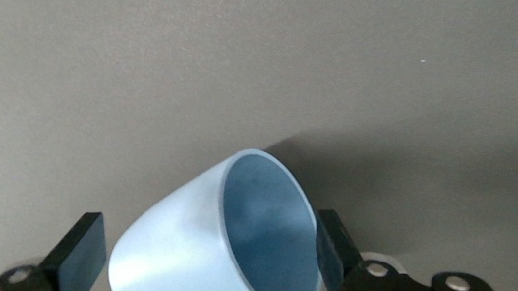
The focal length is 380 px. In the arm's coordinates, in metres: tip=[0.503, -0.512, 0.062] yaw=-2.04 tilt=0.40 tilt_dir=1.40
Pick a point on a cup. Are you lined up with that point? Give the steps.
Cup: pixel (220, 252)
Going straight down, the gripper lands at: (212, 237)
Offset right in the image ≈ 0.009 m
Offset up in the image ≈ 0.002 m
Image right, in the arm's axes = (cos(yaw), sin(yaw)) = (cos(-2.04), sin(-2.04)) = (-0.452, -0.892)
Image up, in the arm's axes = (-sin(yaw), cos(yaw)) = (0.892, -0.452)
Move = offset right × image right + offset up × image up = 0.009 × (-0.452, -0.892) + 0.002 × (0.892, -0.452) = (-0.002, -0.009) m
Goal = tip + move = (0.503, -0.512) + (-0.002, -0.009) = (0.501, -0.521) m
Length of the move = √((-0.002)² + (-0.009)²) = 0.009 m
Lined up (within 0.02 m)? 0.009 < 0.02, so yes
